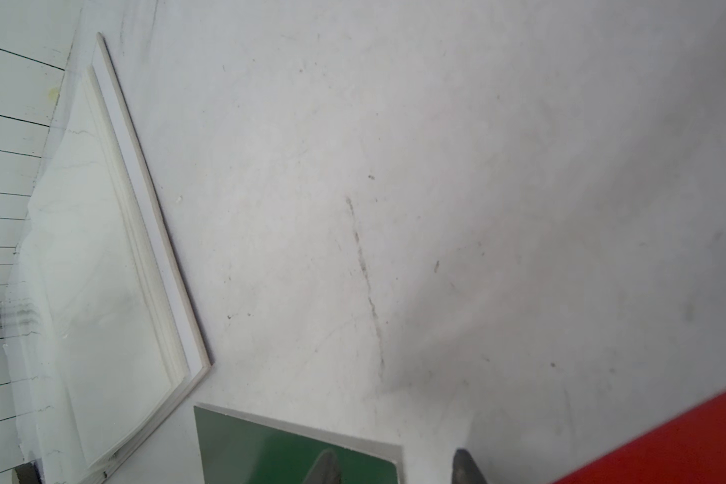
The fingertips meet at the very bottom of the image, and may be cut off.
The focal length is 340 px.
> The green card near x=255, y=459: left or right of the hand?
left
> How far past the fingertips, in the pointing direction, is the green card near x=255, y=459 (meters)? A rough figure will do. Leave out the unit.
0.05
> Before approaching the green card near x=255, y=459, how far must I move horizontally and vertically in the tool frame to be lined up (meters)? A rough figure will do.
0.07 to the left / 0.06 down
